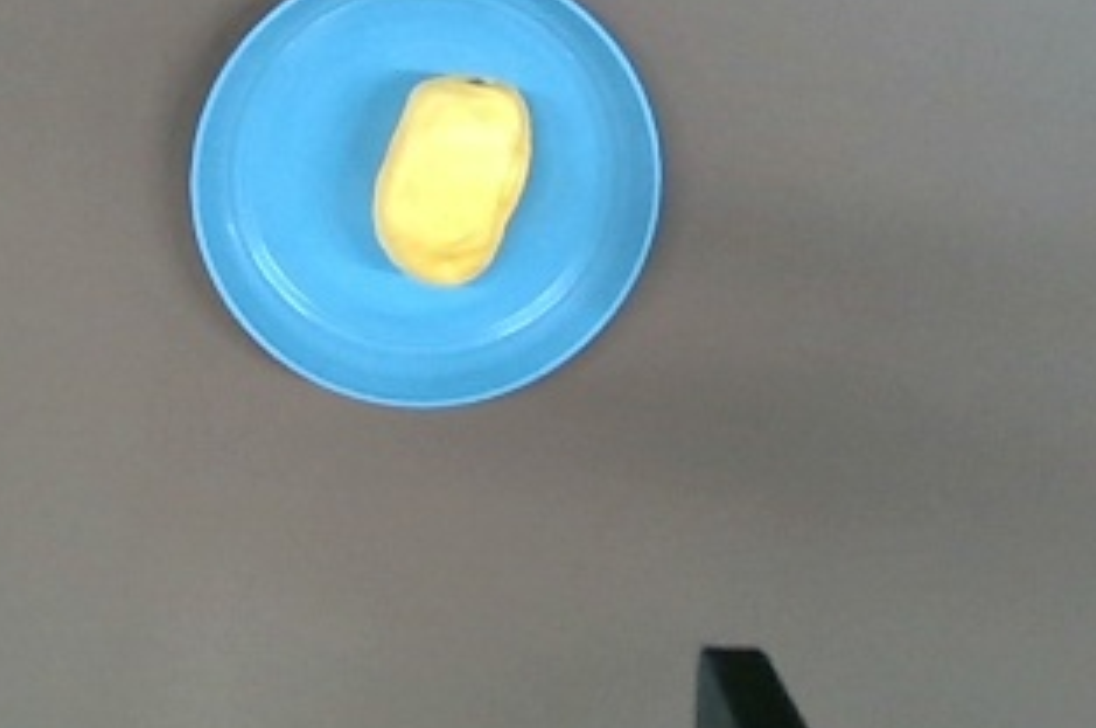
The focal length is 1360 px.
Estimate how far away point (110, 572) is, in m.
0.637
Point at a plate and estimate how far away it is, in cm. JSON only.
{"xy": [285, 218], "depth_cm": 58.6}
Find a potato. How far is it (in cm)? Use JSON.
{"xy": [453, 183], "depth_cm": 54.5}
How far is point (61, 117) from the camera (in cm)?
58.1
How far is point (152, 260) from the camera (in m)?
0.598
